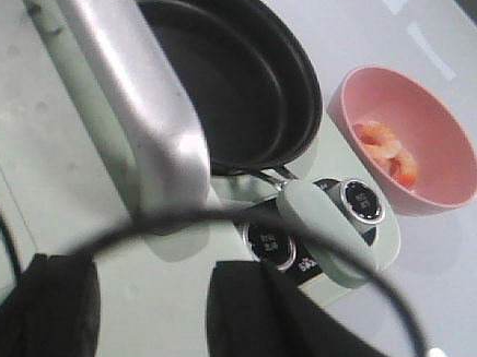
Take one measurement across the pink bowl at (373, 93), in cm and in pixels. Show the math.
Actual size ≈ 13.1 cm
Edge pixels: (358, 67), (455, 208)
Size in pixels = √((455 - 358)² + (208 - 67)²) = 171 px
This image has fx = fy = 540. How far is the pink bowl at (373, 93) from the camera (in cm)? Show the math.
Depth = focal length · actual size / size in pixels = 540 · 13.1 / 171 = 41.4 cm
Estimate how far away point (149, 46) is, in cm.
17.4
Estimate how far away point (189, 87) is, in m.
0.34
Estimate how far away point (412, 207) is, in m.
0.39
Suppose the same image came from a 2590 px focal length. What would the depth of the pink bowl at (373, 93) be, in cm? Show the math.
Depth = focal length · actual size / size in pixels = 2590 · 13.1 / 171 = 198.4 cm
